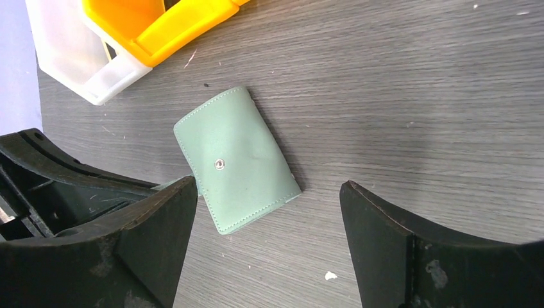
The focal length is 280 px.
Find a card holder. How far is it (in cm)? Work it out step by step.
Location: (248, 185)
Edges: (205, 102), (262, 215)
Apparent span = √((262 - 205)² + (215 - 102)²) = 127 px
Actual span ≈ 10.3 cm
Depth = focal length × actual span / apparent span = 280 × 10.3 / 127 = 22.7 cm
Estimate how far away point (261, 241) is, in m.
0.254
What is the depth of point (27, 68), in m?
0.532
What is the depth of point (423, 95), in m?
0.171
